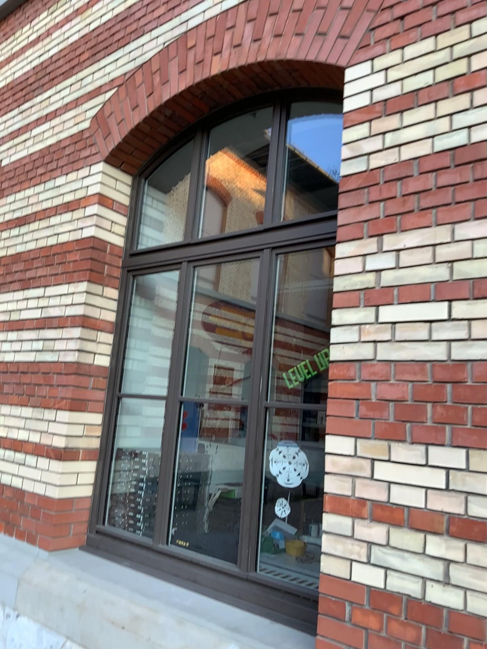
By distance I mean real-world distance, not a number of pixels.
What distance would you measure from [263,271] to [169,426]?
997mm

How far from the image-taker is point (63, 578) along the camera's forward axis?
2.77m

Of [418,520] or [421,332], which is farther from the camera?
[421,332]

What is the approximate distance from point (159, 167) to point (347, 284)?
1923mm

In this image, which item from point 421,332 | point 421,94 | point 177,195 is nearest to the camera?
point 421,332

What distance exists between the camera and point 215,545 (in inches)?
110

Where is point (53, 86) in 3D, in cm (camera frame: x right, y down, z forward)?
(-141, -172, 401)

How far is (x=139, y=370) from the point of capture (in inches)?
140

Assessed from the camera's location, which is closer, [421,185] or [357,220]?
[421,185]

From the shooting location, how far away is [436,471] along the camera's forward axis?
1777 mm

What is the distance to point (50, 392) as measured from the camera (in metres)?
3.29

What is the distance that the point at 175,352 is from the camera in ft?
9.88

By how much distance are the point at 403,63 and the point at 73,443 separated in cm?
260

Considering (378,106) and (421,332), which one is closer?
(421,332)

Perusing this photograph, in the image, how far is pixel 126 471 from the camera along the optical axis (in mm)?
3385

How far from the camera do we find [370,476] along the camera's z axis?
1910 millimetres

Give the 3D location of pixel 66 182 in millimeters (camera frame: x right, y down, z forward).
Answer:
(-1192, -911, 3637)

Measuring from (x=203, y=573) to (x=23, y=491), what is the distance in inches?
52.1

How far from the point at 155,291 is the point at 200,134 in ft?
3.49

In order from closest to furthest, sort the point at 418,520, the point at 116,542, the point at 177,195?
1. the point at 418,520
2. the point at 116,542
3. the point at 177,195

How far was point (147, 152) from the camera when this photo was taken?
3432 mm

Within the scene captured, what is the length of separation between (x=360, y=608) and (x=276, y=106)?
8.24 feet

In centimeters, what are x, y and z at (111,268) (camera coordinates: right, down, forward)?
(-80, -30, 329)
